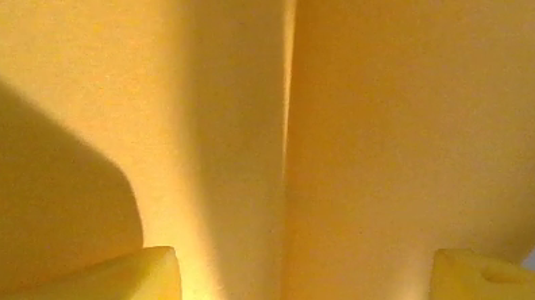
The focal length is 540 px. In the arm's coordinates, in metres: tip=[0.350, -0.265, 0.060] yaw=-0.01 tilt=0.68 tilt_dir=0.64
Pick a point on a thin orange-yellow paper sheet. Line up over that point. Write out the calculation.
Thin orange-yellow paper sheet: at (431, 79)
Going straight down, the gripper lands at: (211, 211)
Error right in the picture ≈ 0.062 m
Error up in the picture ≈ 0.031 m
Picture right, in the arm's axes = (cos(yaw), sin(yaw)) = (cos(-0.01), sin(-0.01)) = (1.000, -0.010)
Picture up, in the arm's axes = (-sin(yaw), cos(yaw)) = (0.010, 1.000)
Move = error right * picture right + error up * picture up = 0.062 * (1.000, -0.010) + 0.031 * (0.010, 1.000) = (0.062, 0.030) m
Target = tip + move = (0.350, -0.265) + (0.062, 0.030) = (0.412, -0.235) m
Length of the move = sqrt(0.062^2 + 0.030^2) = 0.069 m
Lined up already (within 0.02 m)? 0.069 >= 0.02, so no
